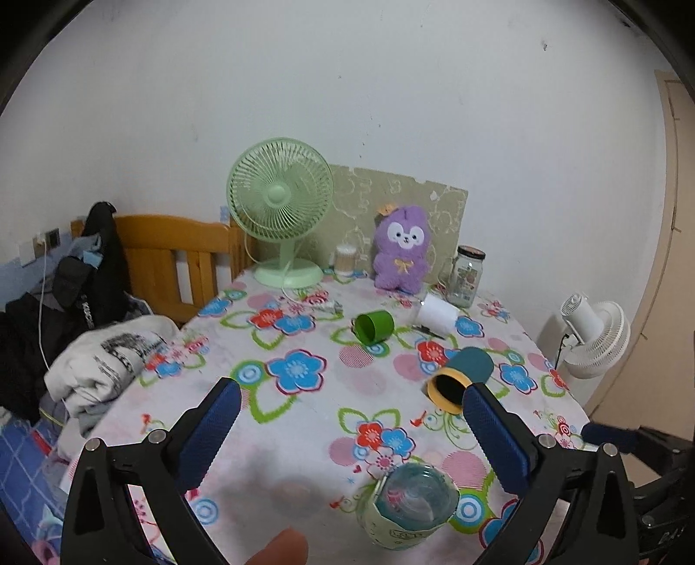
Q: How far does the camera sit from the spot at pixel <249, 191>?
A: Close to 46.5 centimeters.
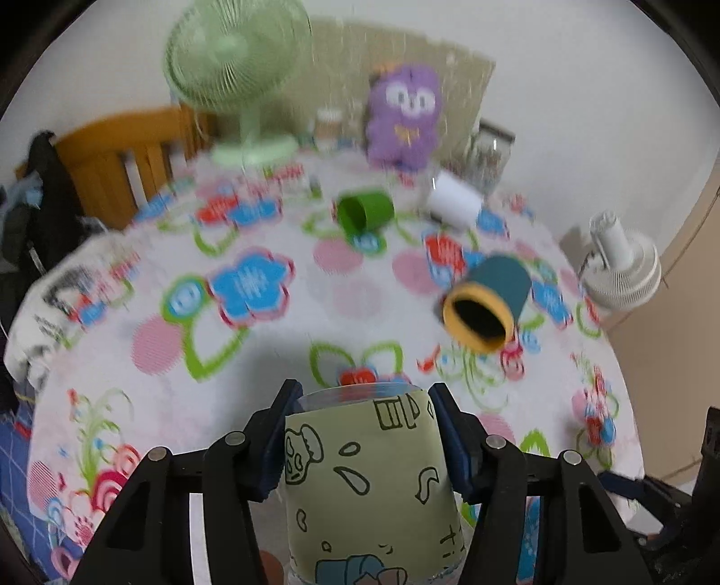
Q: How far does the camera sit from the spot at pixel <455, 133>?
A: Close to 49.1 centimeters.
